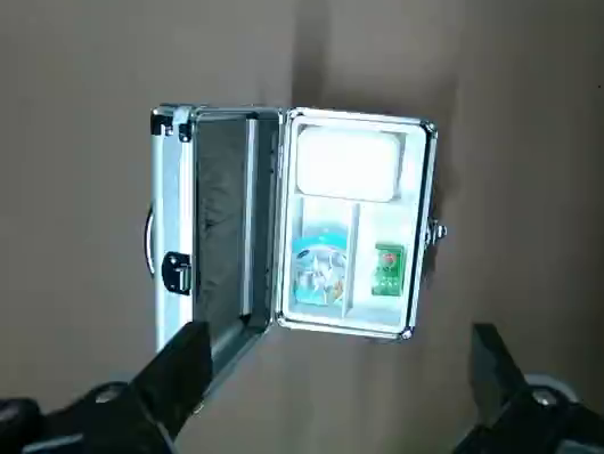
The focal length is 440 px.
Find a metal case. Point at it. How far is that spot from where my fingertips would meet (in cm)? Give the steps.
Where the fingertips would meet: at (343, 330), depth ~ 15.6 cm
Metal case: at (290, 219), depth ~ 50.3 cm
Ahead = object depth - fingertip depth = 50.3 - 15.6 = 34.7 cm
Right of the fingertips ~ -7.9 cm
Down from the fingertips ~ -1.3 cm
Straight-line distance = sqrt(ahead**2 + right**2 + down**2) = sqrt(34.7**2 + (-7.9)**2 + (-1.3)**2) = 35.6 cm
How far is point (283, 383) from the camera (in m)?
0.66
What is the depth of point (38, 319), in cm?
66.1
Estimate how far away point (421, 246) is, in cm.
48.9
